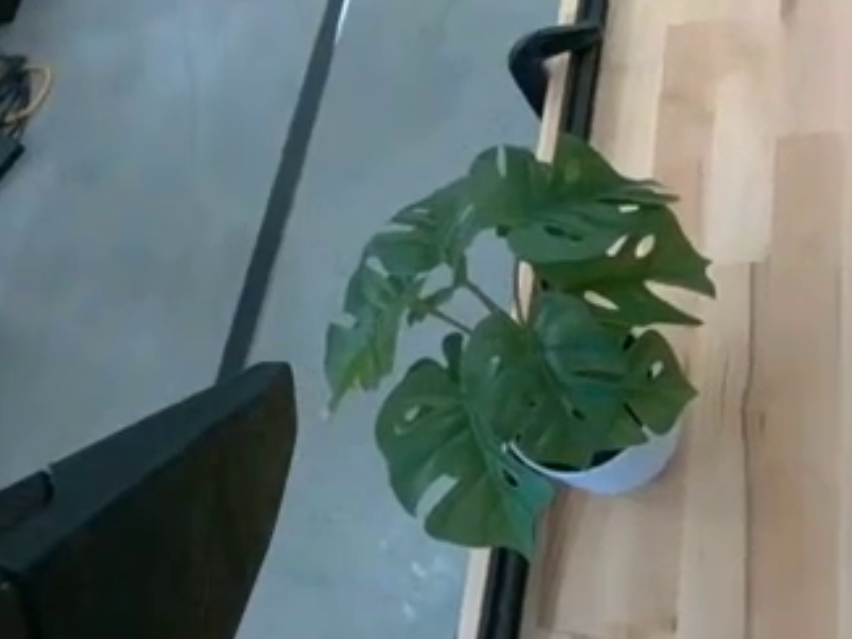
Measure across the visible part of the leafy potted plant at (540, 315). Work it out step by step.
Physical span ≈ 17.7 cm
Endpoints: (383, 458), (671, 198)
Span in pixels = sqrt((671 - 383)^2 + (458 - 198)^2) = 388 px
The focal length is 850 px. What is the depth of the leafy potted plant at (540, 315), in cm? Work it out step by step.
Depth = focal length * physical span / span in pixels = 850 * 17.7 / 388 = 38.8 cm
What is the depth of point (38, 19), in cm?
285.1
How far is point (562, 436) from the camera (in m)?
0.356
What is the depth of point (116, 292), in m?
2.119
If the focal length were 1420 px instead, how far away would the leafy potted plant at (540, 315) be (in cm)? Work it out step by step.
Depth = focal length * physical span / span in pixels = 1420 * 17.7 / 388 = 64.8 cm
